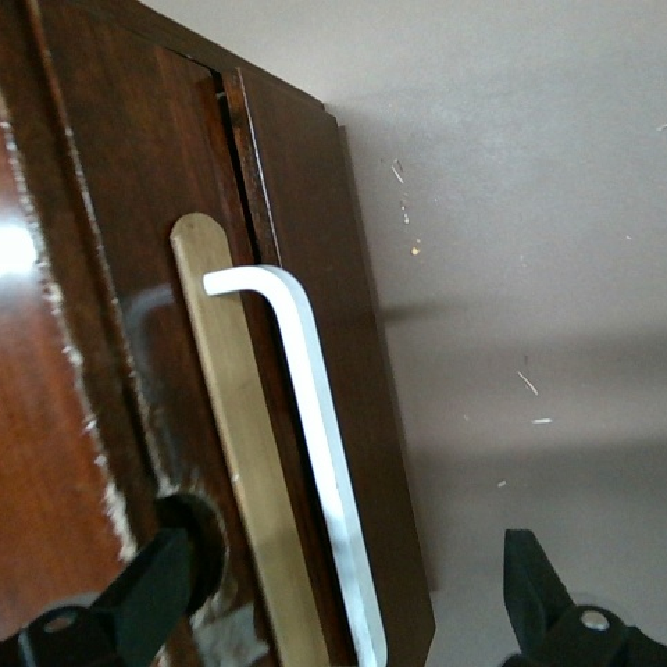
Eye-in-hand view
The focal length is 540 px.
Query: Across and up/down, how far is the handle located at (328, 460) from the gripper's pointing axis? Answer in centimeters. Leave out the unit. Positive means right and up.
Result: [-0.7, 2.1]
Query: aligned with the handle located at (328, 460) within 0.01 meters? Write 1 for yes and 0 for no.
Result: 0
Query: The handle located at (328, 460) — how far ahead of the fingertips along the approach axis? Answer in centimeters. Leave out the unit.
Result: 1.5
